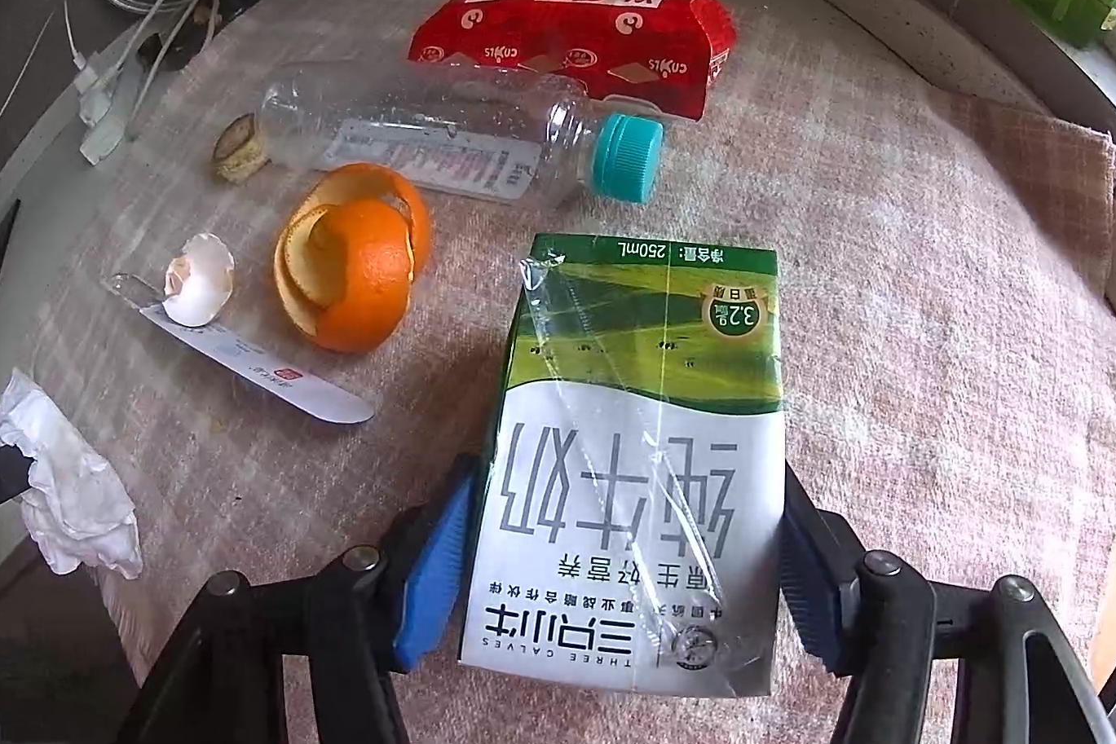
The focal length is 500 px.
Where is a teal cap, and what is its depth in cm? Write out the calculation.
Pixel: (627, 154)
Edges: (594, 152), (657, 164)
Size in the image = √((657 - 594)² + (164 - 152)²) = 64 px
Physical size ≈ 2.3 cm
Distance from the camera = focal length · physical size / size in the image = 500 · 2.3 / 64 = 18.0 cm
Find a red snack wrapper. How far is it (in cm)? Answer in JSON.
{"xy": [650, 47], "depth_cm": 17.0}
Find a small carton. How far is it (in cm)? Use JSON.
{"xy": [627, 552], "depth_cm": 9.3}
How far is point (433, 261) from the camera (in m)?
0.192
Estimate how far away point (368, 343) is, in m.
0.160
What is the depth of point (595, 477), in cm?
9.9
